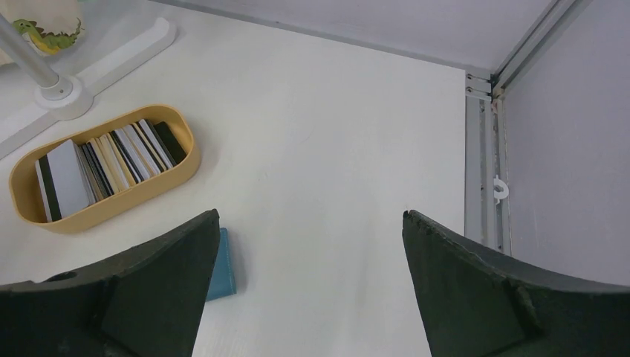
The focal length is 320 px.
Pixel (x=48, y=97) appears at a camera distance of 401 mm.
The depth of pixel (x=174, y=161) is 376 mm.
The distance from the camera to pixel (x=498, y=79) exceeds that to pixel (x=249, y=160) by 104 mm.
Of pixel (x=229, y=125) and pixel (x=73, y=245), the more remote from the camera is pixel (x=229, y=125).
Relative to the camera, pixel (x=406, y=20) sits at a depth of 490 mm.
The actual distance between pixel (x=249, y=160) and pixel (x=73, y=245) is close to 216 mm.
